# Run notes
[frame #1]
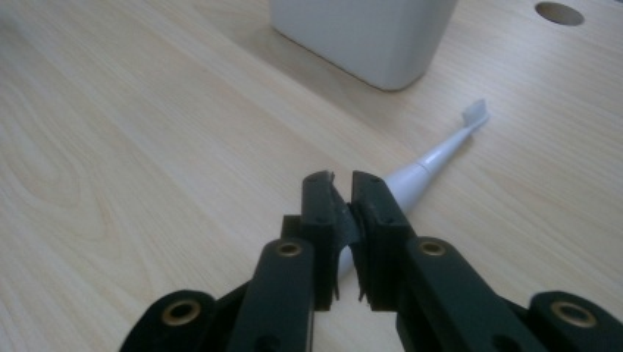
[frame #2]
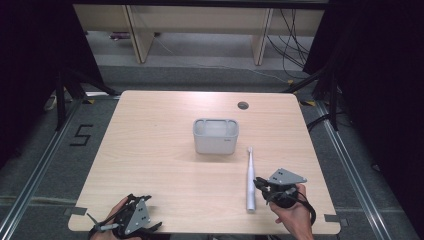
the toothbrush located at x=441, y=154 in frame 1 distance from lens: 198 millimetres
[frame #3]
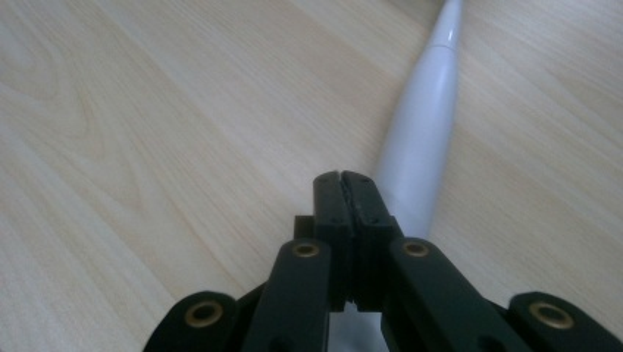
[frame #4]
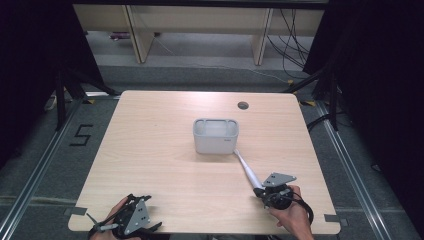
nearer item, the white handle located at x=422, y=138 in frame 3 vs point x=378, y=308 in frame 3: point x=378, y=308 in frame 3
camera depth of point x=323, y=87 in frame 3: 160 millimetres
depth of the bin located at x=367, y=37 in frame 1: 220 millimetres
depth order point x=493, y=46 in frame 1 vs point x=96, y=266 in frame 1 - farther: point x=493, y=46 in frame 1
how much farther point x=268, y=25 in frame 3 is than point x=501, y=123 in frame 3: 23 millimetres
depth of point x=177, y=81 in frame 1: 245 millimetres
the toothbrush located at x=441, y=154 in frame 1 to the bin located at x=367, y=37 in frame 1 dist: 95 millimetres
